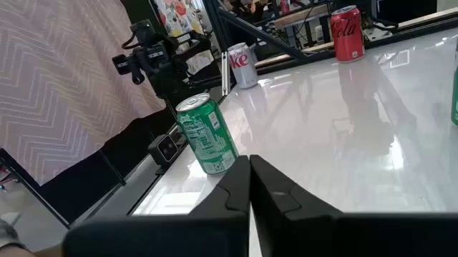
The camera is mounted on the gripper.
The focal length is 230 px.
The green Sprite can at (201, 120) lies ahead of the gripper tips, along the gripper axis, by 21.3 centimetres.
I need to move sideways to line up with the green Sprite can at (201, 120), and the move is 4.9 centimetres to the left.
